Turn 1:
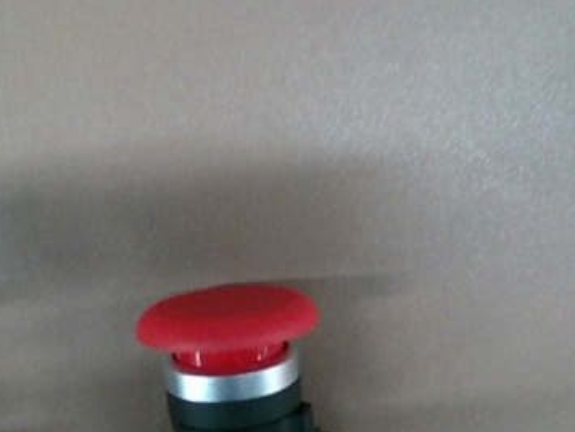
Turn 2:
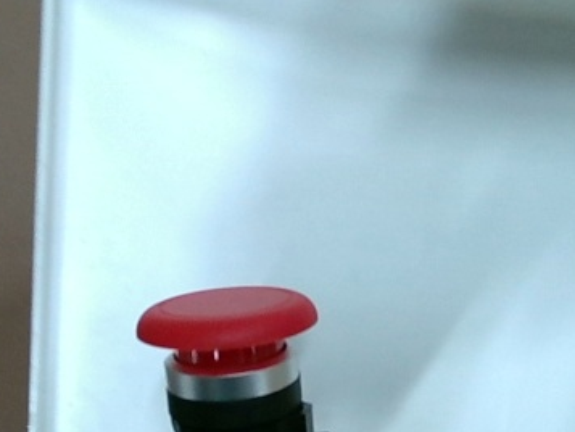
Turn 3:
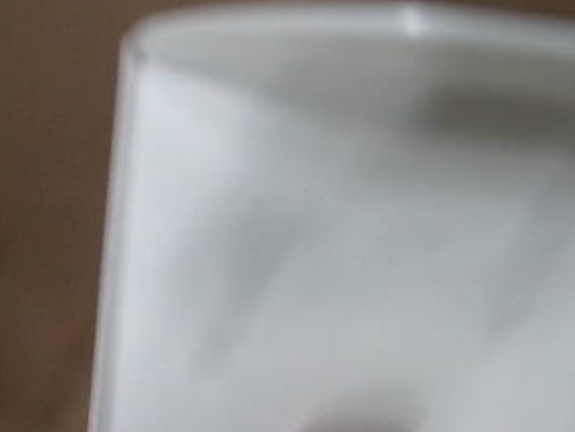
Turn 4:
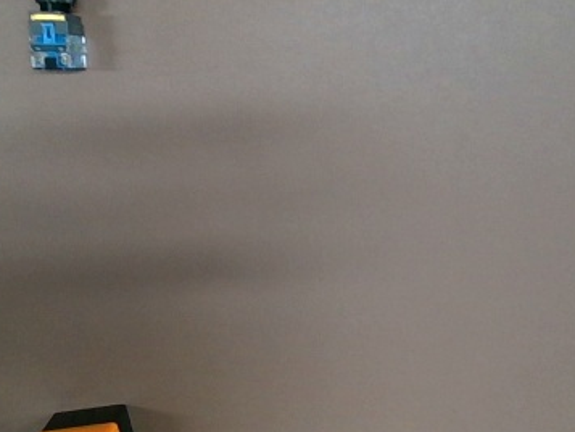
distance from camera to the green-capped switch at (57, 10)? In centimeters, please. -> 46.9
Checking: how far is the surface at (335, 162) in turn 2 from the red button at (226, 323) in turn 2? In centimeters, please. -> 10.7
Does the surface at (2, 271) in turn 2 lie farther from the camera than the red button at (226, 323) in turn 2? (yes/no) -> Yes
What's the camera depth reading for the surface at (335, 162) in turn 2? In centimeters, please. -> 22.8
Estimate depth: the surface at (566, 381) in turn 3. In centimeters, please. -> 26.7
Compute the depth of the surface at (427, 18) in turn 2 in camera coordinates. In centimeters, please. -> 22.0
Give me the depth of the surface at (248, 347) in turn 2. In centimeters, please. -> 13.8
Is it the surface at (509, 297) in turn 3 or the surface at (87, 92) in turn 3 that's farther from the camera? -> surface at (87, 92) in turn 3
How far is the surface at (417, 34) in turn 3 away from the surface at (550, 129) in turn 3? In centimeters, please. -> 9.1
